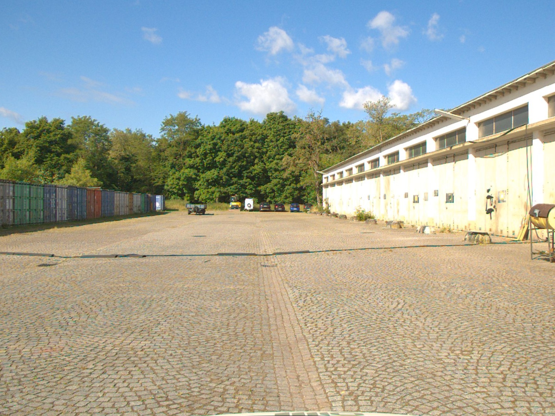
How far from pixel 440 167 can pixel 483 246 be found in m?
13.5

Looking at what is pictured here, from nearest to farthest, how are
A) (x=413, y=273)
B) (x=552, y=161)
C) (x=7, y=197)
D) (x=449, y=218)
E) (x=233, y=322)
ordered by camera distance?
1. (x=233, y=322)
2. (x=413, y=273)
3. (x=552, y=161)
4. (x=449, y=218)
5. (x=7, y=197)

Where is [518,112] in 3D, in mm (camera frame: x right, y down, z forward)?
(9209, -3479, 21160)

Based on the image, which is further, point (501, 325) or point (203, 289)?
point (203, 289)

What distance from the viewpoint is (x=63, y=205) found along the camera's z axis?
134ft

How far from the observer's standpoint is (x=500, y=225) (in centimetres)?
2282

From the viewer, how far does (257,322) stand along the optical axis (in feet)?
24.4

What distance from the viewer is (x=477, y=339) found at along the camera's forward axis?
20.1 feet

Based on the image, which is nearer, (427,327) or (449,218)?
(427,327)

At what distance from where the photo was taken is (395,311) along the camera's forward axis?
311 inches

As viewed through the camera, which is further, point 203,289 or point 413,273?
point 413,273

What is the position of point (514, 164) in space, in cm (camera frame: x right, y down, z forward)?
(921, -160, 2157)

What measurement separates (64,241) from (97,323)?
1679cm

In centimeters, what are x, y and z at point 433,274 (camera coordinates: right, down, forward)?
(323, 132, 1157)

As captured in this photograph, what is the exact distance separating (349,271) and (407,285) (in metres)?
2.58

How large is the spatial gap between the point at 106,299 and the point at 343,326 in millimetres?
4074

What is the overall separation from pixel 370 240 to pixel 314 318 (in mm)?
13973

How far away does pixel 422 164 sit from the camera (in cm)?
3338

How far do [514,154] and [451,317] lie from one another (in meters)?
16.0

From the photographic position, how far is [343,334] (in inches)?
262

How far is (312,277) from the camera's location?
472 inches

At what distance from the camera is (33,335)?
6.53 m

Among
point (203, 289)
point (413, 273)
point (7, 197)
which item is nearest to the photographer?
point (203, 289)
